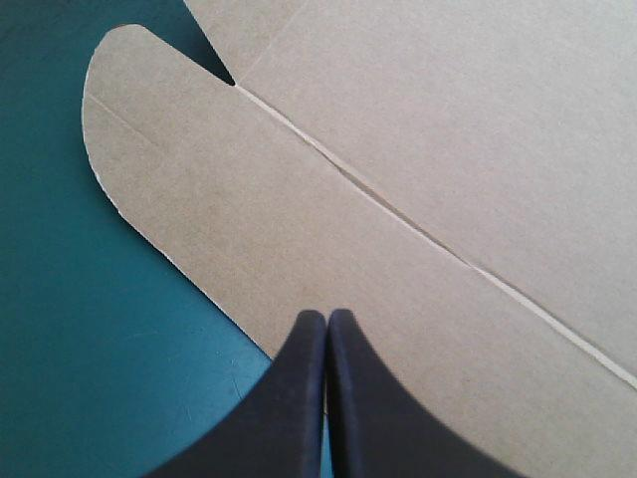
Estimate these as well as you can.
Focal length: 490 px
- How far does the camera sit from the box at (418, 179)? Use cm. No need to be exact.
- 30 centimeters
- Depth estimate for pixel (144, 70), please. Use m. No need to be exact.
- 0.33 meters
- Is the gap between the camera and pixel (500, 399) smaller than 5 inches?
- no
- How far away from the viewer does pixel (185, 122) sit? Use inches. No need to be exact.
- 12 inches
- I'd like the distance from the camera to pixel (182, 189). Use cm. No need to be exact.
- 29 centimeters
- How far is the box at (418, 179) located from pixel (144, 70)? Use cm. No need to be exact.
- 20 centimeters
